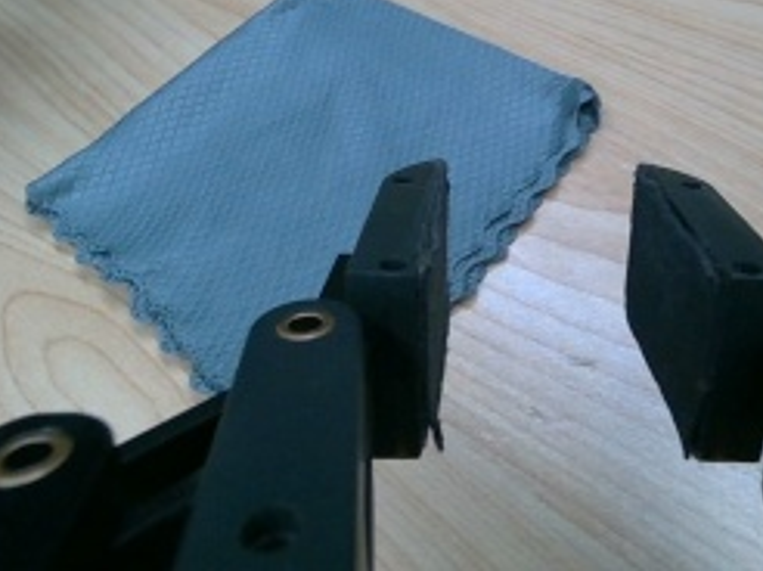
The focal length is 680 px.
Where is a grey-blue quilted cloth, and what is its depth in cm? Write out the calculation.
Position in the image: (209, 203)
Edge pixels: (144, 319), (497, 51)
Apparent span = √((497 − 144)² + (319 − 51)²) = 443 px
Real span ≈ 12.5 cm
Depth = focal length × real span ÷ apparent span = 680 × 12.5 ÷ 443 = 19.2 cm
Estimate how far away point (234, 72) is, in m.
0.219
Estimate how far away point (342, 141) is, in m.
0.201
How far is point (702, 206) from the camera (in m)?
0.083
